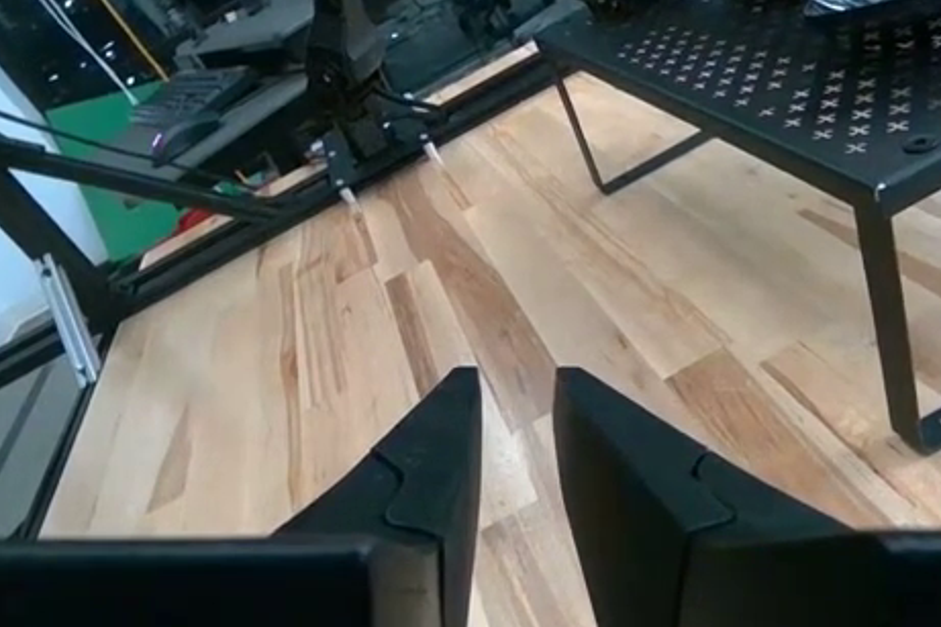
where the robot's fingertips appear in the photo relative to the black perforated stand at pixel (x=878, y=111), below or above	below
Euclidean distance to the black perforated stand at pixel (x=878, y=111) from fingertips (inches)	8
